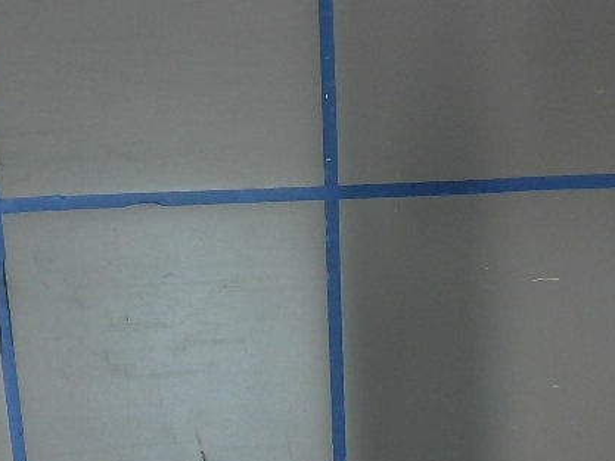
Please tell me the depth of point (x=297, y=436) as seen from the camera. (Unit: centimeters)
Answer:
50.4 cm
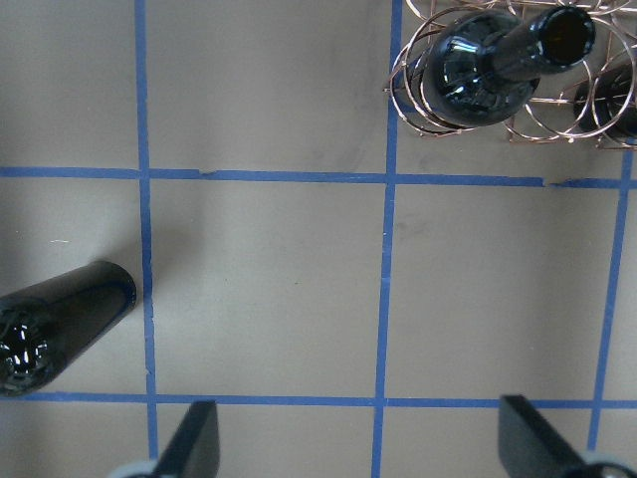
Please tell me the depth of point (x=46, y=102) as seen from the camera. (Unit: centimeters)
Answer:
44.3 cm
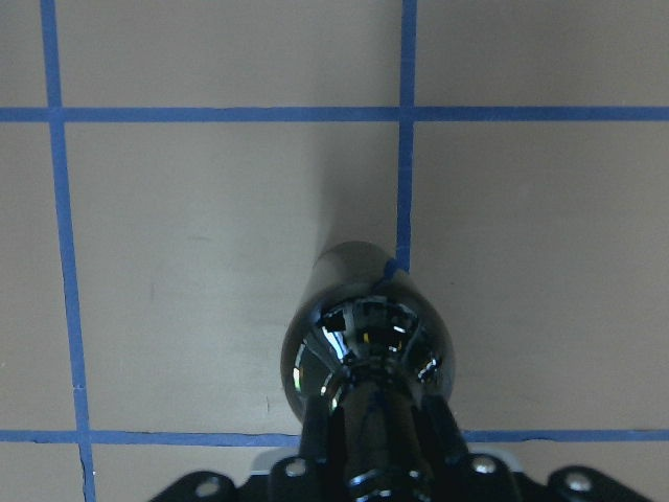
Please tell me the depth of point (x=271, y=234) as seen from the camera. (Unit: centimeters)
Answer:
34.5 cm
